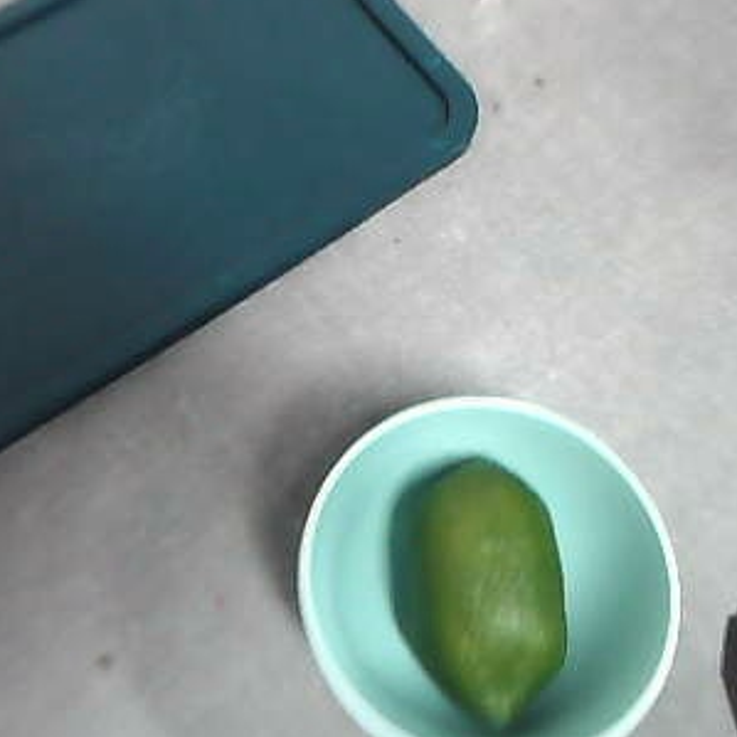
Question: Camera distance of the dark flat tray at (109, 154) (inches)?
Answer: 18 in

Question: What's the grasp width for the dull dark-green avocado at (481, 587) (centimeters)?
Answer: 5 cm

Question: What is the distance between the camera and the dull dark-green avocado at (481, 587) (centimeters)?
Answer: 36 cm

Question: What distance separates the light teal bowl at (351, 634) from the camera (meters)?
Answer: 0.38 m

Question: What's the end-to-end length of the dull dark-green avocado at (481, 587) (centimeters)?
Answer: 9 cm

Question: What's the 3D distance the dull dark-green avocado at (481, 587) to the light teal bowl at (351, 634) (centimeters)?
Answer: 5 cm

